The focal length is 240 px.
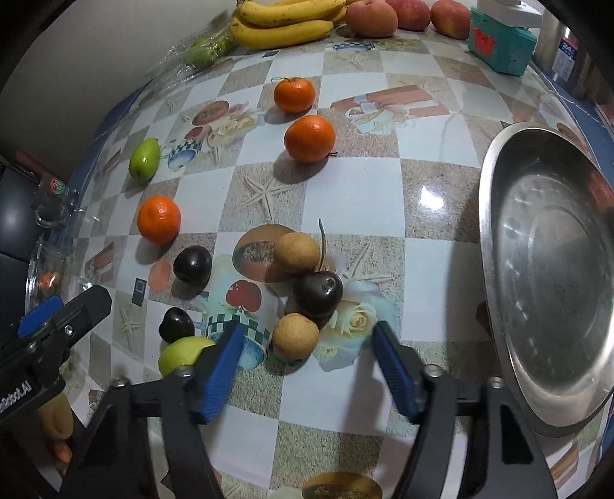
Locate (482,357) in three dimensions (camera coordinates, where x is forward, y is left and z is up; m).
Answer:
(0.105, -0.108, -0.057)

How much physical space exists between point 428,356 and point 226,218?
16.8 centimetres

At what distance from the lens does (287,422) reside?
124 millimetres

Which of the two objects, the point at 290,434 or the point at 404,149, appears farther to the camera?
the point at 404,149

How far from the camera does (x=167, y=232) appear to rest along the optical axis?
16.4cm

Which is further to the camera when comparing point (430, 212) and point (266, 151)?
point (266, 151)

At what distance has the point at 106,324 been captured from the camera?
7.35 inches

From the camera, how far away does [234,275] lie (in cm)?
15.8

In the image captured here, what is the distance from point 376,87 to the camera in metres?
0.170

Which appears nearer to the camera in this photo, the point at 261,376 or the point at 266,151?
the point at 261,376

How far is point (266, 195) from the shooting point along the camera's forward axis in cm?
16.7

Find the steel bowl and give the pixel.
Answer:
(552, 276)

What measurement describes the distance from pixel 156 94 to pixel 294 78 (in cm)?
36.5

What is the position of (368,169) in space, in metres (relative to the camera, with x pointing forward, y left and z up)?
(0.153, -0.044, 0.067)

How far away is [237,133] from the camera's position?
19.5cm

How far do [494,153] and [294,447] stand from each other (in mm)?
225

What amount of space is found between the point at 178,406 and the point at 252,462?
116 mm

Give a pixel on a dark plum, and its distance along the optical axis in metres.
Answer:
(318, 293), 0.122 metres

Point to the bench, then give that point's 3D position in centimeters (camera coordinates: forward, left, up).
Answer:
(345,199), at (15.1, -2.7, 4.3)

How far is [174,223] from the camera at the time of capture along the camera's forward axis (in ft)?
0.548

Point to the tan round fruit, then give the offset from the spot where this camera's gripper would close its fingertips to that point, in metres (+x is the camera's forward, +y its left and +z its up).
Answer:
(295, 334), offset (-0.012, 0.006, 0.000)
